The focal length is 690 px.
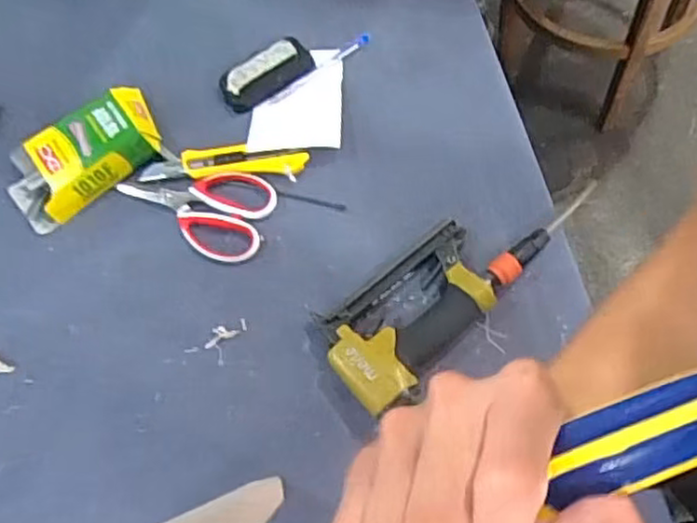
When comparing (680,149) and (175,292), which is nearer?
(175,292)

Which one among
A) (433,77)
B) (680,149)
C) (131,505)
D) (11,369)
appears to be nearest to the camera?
(131,505)

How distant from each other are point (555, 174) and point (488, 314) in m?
1.017

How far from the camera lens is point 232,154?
0.799 meters

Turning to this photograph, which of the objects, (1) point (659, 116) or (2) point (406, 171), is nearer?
(2) point (406, 171)

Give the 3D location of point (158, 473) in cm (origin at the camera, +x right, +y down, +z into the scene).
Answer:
(-18.4, 20.9, 70.0)

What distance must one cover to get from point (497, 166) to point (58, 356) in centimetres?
51.4

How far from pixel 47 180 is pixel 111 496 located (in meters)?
0.353

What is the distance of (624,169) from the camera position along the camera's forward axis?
5.209 ft

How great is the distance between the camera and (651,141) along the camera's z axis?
161.1 cm

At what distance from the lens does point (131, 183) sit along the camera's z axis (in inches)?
32.19

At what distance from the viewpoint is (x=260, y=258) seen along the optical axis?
0.767 metres

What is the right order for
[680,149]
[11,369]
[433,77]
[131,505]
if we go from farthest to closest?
[680,149]
[433,77]
[11,369]
[131,505]

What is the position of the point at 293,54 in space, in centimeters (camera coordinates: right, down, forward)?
(-5.9, -23.8, 82.8)

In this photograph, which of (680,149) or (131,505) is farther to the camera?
(680,149)

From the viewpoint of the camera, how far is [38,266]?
0.802 meters

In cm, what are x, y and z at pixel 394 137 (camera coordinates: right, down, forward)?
(5.6, -14.2, 80.6)

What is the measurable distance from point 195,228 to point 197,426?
0.215 metres

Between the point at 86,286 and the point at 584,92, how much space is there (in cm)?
130.1

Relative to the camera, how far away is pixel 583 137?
162.3cm

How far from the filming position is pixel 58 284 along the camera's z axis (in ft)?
2.583

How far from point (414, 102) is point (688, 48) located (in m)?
1.175

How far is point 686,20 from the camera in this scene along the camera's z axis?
1410 mm
